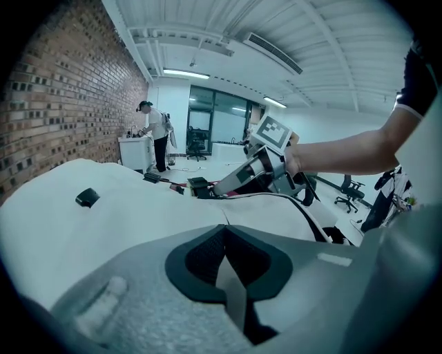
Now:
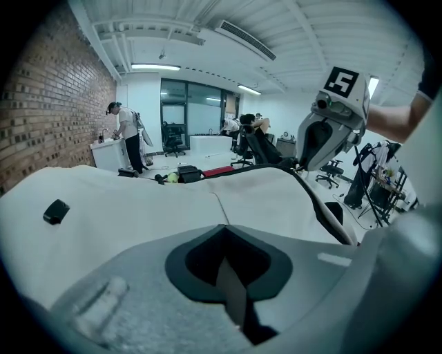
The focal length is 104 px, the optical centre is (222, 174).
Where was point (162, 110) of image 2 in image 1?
[189, 115]
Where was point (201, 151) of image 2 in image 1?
[221, 158]
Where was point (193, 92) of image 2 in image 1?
[220, 101]
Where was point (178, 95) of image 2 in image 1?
[206, 102]
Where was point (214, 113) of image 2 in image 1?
[238, 123]
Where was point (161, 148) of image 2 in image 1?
[184, 150]
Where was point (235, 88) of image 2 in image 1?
[261, 100]
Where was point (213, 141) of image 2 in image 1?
[234, 150]
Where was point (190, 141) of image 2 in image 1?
[212, 147]
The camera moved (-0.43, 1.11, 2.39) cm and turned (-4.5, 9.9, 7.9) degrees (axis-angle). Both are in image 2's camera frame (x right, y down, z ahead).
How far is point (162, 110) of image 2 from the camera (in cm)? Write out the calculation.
Same point in image 1: (189, 115)
Lens distortion: too large to triangulate
Depth by eye: about 279.8 cm
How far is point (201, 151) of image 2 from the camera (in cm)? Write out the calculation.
Same point in image 1: (221, 158)
Lens distortion: small
With the camera's turn undone = (221, 158) rotated by (4.5, -9.9, -7.9) degrees = (200, 151)
Disparity in x = 200 - 201 = -1 px, too small to triangulate
Depth by eye: about 325.4 cm
